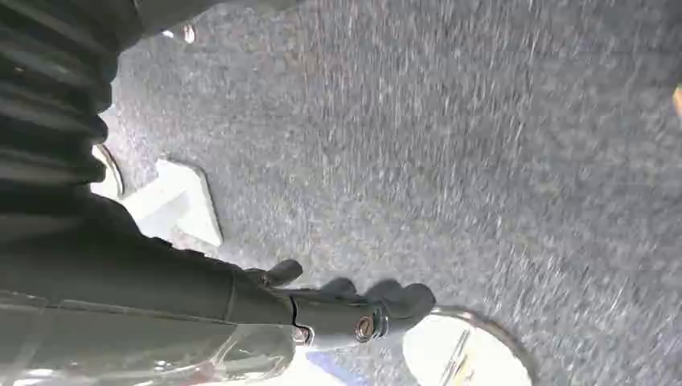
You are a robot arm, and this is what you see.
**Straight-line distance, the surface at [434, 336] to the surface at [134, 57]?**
around 1.370 meters

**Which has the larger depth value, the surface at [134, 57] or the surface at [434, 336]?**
the surface at [134, 57]

